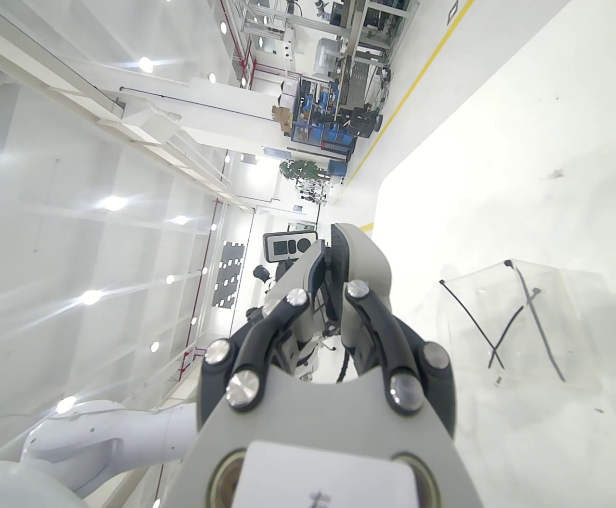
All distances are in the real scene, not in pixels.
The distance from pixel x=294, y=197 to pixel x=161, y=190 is 4.86m.
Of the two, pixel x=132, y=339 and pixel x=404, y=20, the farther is pixel x=132, y=339.
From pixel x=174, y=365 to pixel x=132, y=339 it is 2.23m.
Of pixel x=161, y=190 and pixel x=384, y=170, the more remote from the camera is pixel x=161, y=190.
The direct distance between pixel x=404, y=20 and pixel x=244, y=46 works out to 8.63m.
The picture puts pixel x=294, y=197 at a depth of 9.34m.
